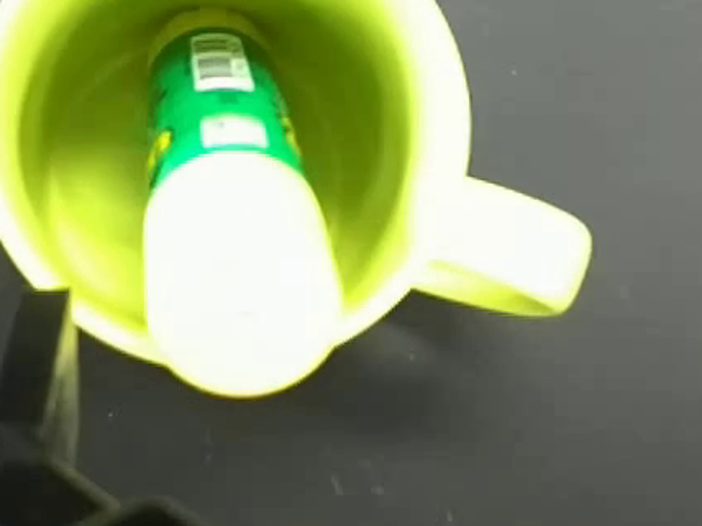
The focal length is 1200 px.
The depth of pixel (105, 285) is 9.5 in.
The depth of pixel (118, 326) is 8.0 in.
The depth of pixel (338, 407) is 11.9 in.
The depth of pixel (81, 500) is 4.1 in.
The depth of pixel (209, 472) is 11.6 in.
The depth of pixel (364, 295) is 8.1 in.
